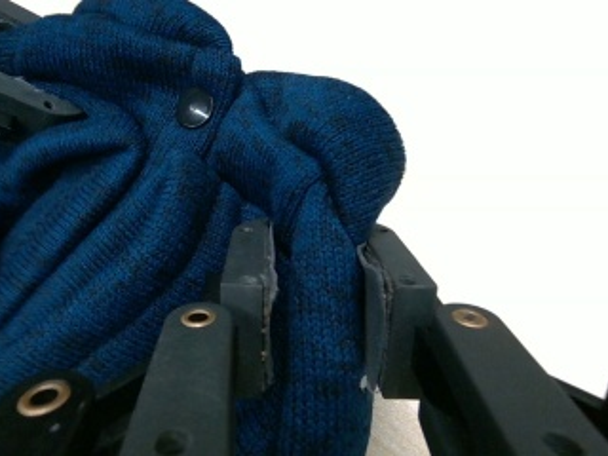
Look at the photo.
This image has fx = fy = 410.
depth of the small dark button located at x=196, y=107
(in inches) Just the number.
4.2
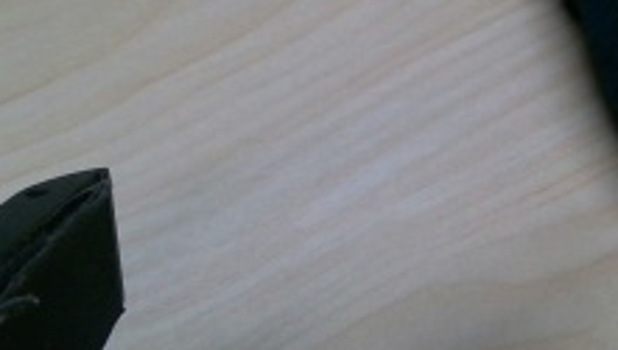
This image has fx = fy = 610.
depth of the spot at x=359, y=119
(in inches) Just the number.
5.9
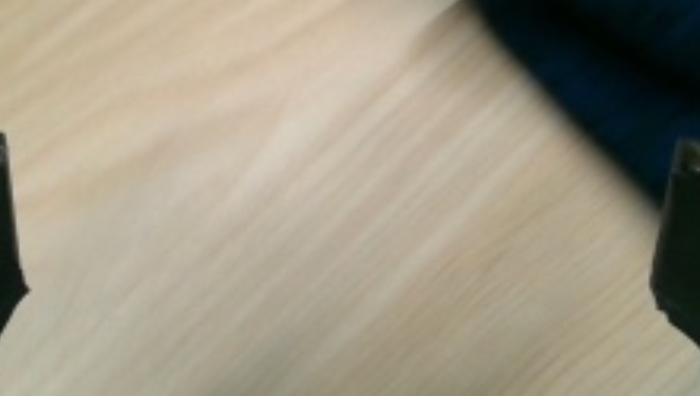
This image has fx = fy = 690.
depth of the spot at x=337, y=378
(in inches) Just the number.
5.2
